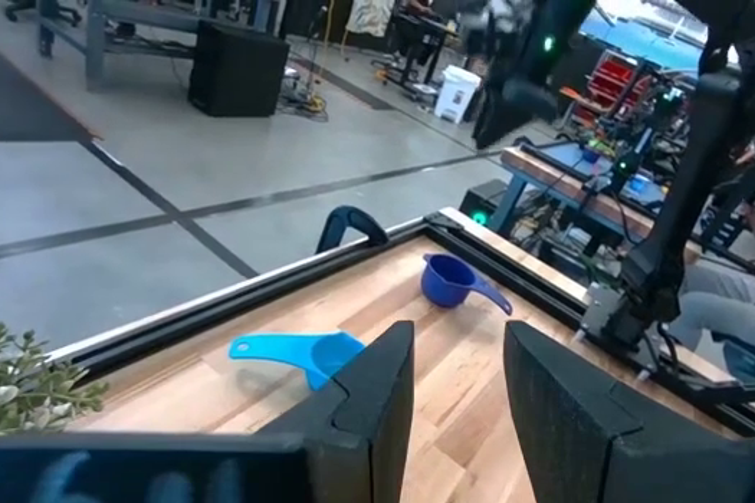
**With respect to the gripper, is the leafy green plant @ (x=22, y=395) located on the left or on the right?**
It's left for the leafy green plant @ (x=22, y=395).

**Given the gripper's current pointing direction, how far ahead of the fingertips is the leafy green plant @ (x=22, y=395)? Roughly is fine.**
Around 3 cm to go.

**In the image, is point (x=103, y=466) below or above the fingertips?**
In the image, point (x=103, y=466) is below the fingertips.

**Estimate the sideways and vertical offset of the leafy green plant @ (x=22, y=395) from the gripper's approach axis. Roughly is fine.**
Go 14 cm left and 4 cm down.

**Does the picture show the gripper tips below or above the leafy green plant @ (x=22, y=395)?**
The gripper tips appear above the leafy green plant @ (x=22, y=395) in the picture.

